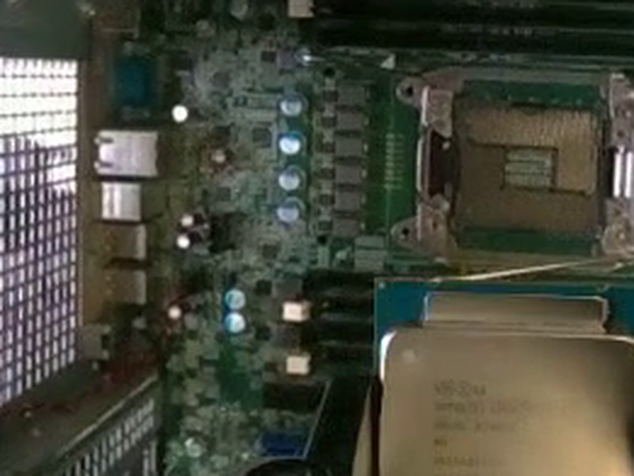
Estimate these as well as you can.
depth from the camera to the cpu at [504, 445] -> 138 mm, roughly.
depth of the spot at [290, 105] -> 371 mm, roughly.
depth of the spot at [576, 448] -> 136 mm, roughly.
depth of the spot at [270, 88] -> 379 mm, roughly.
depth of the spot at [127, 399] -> 381 mm, roughly.
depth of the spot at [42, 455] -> 320 mm, roughly.
